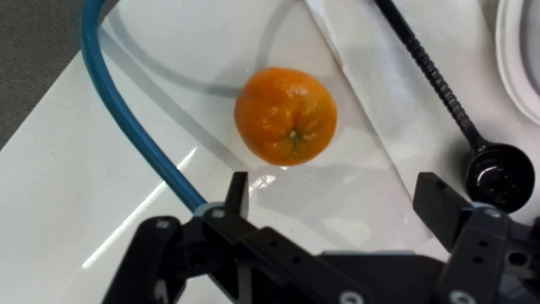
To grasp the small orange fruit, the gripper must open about 5.5 cm.
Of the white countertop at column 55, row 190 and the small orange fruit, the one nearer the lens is the small orange fruit.
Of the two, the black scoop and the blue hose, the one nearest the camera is the blue hose.
